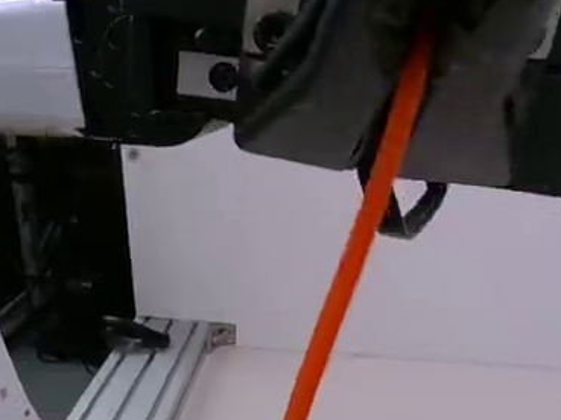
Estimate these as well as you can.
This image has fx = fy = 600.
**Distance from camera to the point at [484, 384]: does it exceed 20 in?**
Yes

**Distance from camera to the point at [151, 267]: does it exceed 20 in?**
Yes

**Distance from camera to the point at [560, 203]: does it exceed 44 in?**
No

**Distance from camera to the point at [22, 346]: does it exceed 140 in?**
No

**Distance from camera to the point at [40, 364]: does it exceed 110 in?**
No

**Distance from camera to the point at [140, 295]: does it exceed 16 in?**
Yes

